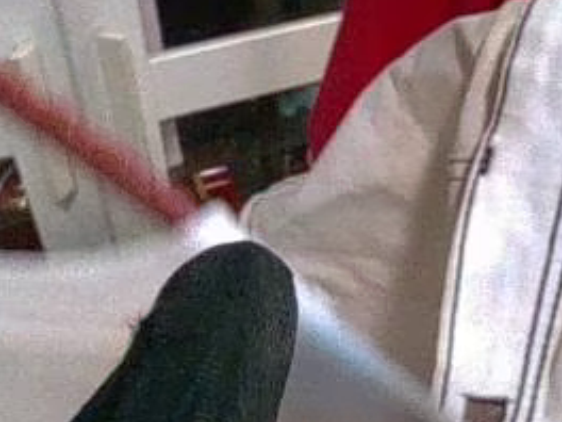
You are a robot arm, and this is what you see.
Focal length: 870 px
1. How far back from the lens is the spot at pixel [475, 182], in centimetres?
25.6
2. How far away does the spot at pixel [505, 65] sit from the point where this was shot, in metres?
0.263
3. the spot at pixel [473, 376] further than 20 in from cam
no
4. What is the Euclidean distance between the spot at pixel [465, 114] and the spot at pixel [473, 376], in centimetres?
8.4
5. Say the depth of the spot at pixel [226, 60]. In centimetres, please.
79.4
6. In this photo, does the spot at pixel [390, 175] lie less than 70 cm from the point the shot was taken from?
yes
